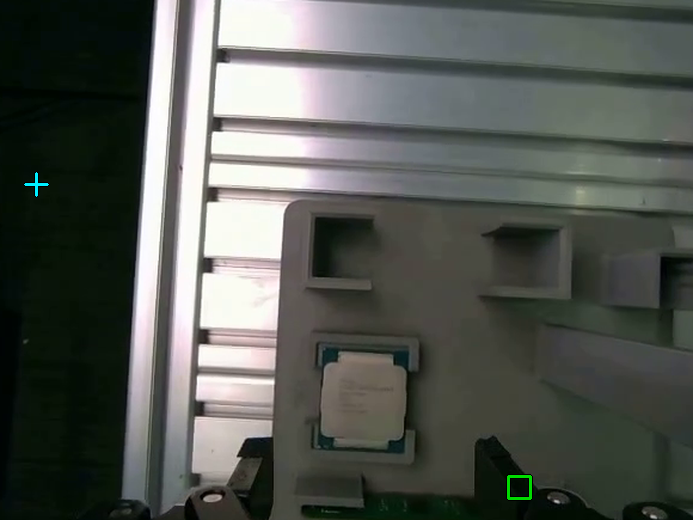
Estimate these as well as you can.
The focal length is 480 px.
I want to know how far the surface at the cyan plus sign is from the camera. 1092 mm
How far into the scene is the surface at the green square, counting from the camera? 113 mm
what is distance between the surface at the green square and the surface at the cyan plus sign 1262 mm
